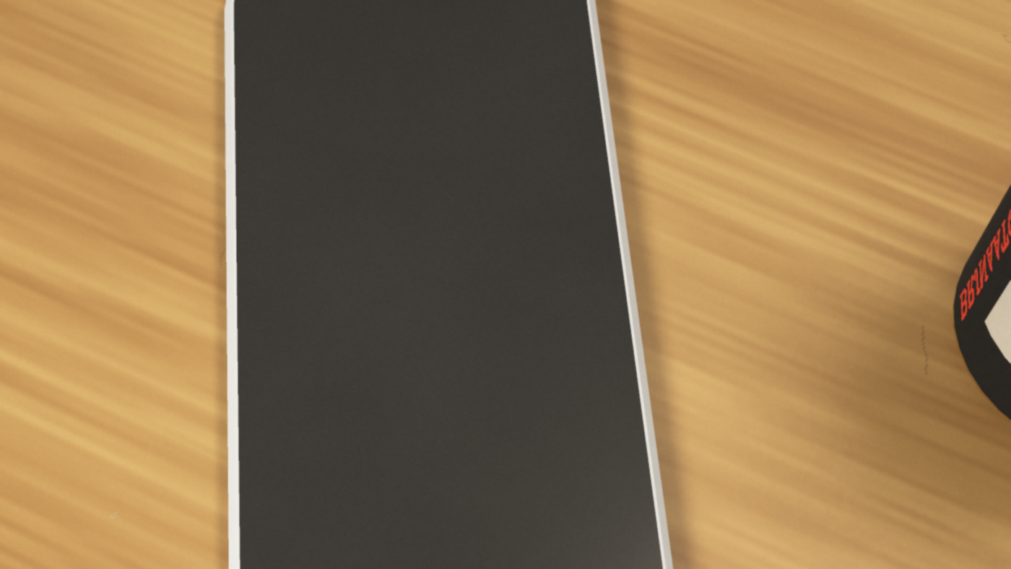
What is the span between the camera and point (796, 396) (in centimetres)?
31.4

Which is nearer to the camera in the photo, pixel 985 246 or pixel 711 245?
pixel 985 246

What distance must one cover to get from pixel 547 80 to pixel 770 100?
0.047 m

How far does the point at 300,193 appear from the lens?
322 mm

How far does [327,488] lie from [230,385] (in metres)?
0.027

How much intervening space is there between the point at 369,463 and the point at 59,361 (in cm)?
6.4

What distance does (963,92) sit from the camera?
348 millimetres

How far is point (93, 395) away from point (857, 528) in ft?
0.465

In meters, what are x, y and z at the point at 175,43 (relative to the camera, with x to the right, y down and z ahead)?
(-0.068, -0.050, 0.347)

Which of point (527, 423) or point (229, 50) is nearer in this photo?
point (527, 423)

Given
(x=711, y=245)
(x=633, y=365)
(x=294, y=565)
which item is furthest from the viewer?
(x=711, y=245)

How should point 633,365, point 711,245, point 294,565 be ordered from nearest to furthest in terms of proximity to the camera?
1. point 294,565
2. point 633,365
3. point 711,245

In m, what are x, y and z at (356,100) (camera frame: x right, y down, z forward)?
(-0.030, -0.036, 0.332)

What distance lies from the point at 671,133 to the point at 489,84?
3.9 cm

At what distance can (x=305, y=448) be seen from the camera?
0.297 m

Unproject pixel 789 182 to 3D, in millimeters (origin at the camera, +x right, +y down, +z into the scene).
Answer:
(57, -21, 336)

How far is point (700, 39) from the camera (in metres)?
0.352

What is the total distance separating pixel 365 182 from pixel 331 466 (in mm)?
59

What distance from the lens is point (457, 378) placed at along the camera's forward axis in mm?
304

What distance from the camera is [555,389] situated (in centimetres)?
30.4

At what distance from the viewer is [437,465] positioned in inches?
11.66

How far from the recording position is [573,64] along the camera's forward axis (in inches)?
13.31
